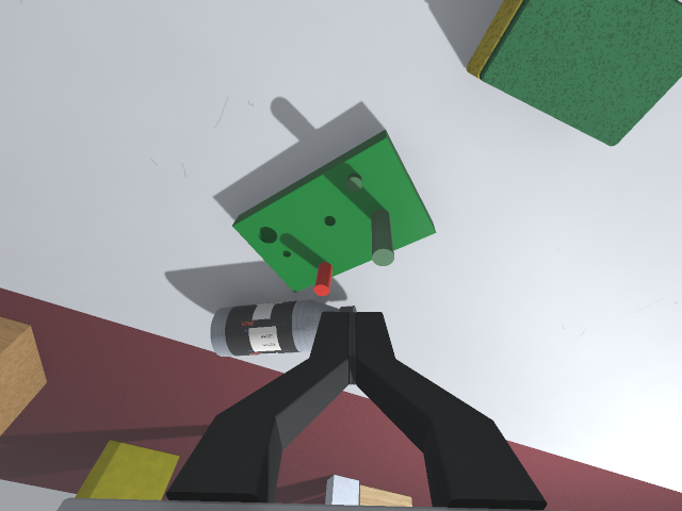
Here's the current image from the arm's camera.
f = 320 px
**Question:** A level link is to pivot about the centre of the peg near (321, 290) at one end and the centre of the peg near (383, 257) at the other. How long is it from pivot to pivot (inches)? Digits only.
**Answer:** 2.6

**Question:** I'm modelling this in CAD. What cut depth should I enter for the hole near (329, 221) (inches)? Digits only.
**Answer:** 0.3

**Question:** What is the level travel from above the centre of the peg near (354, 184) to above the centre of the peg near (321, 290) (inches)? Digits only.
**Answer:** 3.3

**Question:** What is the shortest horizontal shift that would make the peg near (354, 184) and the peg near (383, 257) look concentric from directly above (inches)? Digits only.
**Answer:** 1.4

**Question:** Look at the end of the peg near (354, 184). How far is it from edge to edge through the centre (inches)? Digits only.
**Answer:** 0.4

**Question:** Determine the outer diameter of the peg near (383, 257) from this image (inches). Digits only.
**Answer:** 0.5

